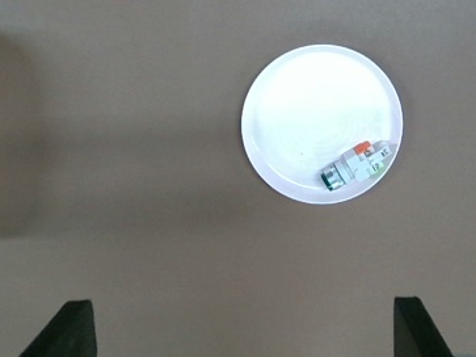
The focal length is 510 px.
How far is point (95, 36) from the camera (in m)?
0.594
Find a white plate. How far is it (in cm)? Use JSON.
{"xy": [323, 100], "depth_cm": 59.0}
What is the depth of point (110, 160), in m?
0.614
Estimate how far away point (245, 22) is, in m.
0.586
